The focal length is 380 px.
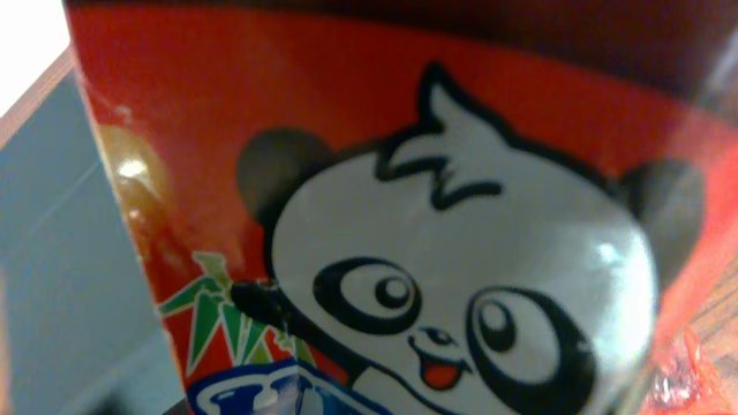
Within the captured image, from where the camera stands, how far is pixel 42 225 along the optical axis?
352 millimetres

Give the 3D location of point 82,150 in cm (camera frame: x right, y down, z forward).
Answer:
(-25.9, -5.1, 33.8)

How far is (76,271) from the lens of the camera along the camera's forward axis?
1.136 feet

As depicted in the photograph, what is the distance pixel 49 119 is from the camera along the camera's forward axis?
13.35 inches

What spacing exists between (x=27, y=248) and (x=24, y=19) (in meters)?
0.207

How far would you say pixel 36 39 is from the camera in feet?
1.062

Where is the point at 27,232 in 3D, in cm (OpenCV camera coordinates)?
(-32.5, 2.5, 35.6)

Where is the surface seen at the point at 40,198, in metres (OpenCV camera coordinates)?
(-0.307, -0.007, 0.350)

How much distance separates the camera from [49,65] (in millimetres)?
331

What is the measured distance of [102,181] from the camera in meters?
0.336

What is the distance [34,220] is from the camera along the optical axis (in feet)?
1.161

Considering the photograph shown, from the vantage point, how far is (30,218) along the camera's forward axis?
354mm

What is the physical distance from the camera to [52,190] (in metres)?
0.347
